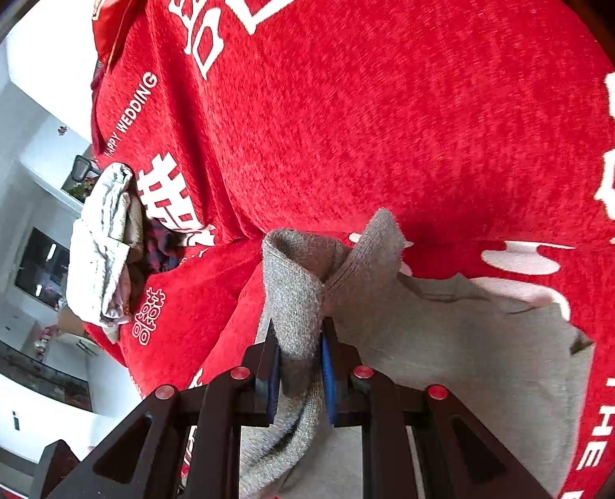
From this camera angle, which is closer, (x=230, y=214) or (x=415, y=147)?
(x=415, y=147)

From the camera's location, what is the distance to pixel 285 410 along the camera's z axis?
3.60 inches

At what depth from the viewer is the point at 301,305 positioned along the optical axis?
0.09 meters

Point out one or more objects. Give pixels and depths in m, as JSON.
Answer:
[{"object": "red cover", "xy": [386, 128], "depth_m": 0.176}, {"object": "grey garment", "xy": [446, 350], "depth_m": 0.150}]

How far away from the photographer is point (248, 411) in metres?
0.06

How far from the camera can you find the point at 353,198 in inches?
9.96

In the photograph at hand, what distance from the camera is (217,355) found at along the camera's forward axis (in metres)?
0.37

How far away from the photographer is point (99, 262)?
0.54 m

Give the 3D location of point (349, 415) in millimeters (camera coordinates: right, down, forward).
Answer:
(13, 51, 63)

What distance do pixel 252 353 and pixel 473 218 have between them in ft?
0.72

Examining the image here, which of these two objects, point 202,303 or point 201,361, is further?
point 202,303

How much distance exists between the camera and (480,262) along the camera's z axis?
22.8 centimetres

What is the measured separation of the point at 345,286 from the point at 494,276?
0.19 m

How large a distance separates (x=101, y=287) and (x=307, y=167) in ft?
2.26

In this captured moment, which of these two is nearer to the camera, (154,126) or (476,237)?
(476,237)

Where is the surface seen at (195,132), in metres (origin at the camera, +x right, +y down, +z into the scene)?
(-0.179, -0.194, 0.342)

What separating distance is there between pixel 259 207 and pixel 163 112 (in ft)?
0.94

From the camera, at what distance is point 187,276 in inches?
21.42
